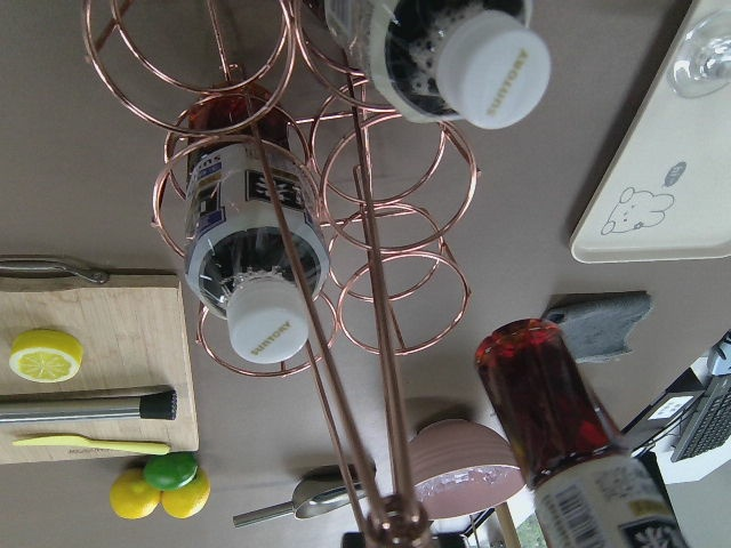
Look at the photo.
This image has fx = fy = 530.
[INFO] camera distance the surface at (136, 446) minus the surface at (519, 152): 22.5 cm
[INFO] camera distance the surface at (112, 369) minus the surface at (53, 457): -12.4 cm
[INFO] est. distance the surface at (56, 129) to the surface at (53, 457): 48.6 cm
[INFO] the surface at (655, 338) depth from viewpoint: 71.4 cm
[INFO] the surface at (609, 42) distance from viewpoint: 38.4 cm
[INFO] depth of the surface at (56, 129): 36.5 cm
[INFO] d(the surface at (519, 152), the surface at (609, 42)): 10.2 cm
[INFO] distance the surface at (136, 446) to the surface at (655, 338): 69.2 cm
